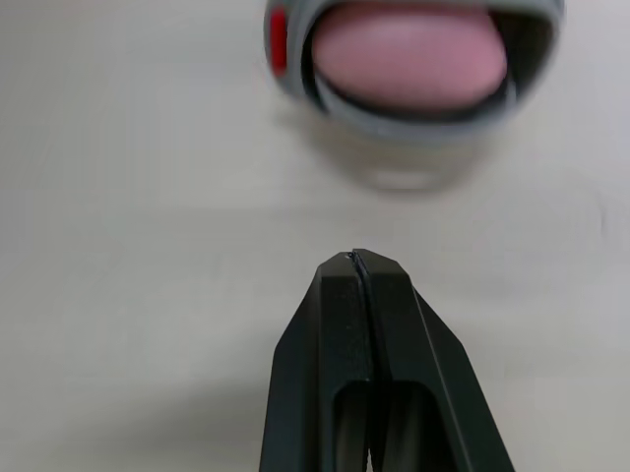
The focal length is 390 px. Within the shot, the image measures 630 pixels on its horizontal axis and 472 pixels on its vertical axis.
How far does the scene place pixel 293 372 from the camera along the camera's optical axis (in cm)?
6.1

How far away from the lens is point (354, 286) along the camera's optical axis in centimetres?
7.1

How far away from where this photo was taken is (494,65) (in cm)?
10.3

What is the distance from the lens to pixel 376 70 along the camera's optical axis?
101 mm

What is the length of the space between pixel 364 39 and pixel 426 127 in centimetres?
2.9

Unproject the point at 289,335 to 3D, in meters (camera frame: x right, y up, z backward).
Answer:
(-0.005, -0.017, -0.068)

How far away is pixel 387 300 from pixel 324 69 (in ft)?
0.230

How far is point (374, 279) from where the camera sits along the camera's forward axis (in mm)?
71

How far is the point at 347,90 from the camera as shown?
0.107 meters

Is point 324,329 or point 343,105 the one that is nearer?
point 324,329

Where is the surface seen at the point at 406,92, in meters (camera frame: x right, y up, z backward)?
(0.024, 0.039, -0.103)

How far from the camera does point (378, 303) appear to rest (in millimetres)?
66

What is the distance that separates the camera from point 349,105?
110 millimetres

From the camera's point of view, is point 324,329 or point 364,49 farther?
point 364,49

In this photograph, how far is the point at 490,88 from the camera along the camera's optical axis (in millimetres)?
105

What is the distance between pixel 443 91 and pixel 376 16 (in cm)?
2.6

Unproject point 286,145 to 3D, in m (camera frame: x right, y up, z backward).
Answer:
(-0.010, 0.032, -0.131)
